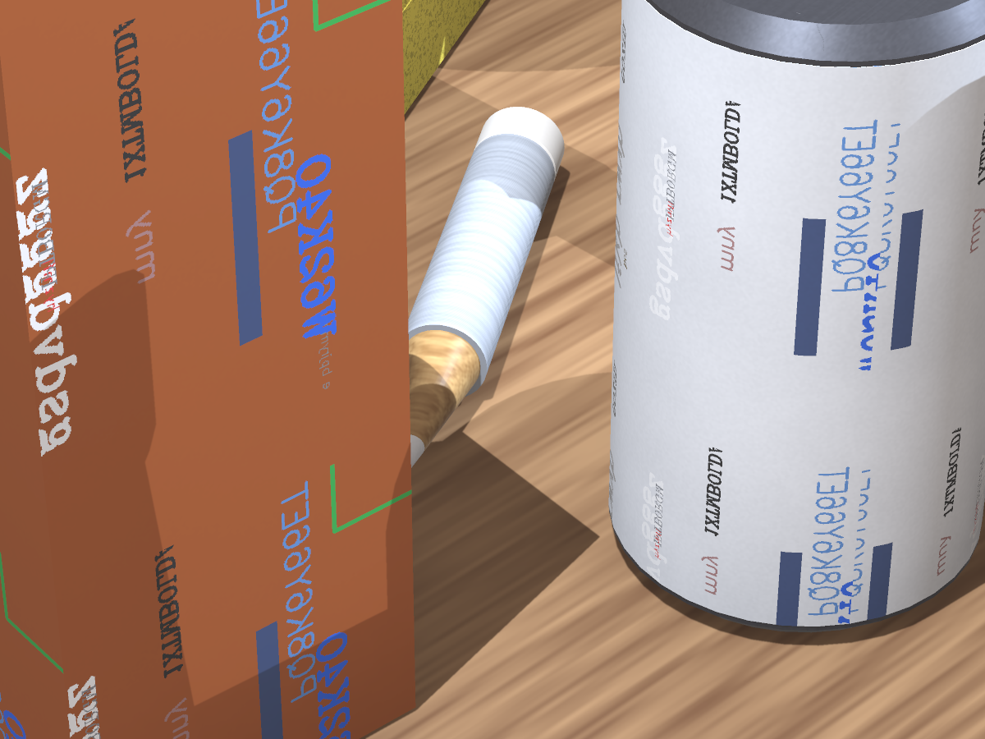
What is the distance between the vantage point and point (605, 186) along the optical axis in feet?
2.296

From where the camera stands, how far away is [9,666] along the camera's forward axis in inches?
20.91

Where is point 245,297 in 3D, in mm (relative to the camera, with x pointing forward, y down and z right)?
(501, -10, -36)

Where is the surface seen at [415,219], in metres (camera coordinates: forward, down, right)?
(0.691, -0.030, -0.015)

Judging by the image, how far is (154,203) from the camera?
0.480 metres

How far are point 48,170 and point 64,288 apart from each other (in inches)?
0.79

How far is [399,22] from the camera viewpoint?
495 mm

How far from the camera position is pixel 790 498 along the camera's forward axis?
56.9cm

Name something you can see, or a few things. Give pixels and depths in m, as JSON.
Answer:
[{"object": "marker", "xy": [478, 265], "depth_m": 0.649}]

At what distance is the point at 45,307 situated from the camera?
1.562ft

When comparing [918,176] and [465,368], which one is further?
[465,368]

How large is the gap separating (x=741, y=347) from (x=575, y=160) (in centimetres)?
16.0

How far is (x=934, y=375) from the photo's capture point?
56.0cm

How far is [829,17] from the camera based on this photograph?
0.520 meters

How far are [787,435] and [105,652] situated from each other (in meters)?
0.119

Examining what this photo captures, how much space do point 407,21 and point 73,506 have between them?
231 mm

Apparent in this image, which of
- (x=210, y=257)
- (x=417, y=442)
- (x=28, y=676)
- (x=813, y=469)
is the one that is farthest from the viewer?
(x=417, y=442)

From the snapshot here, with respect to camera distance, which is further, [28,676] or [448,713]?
[448,713]
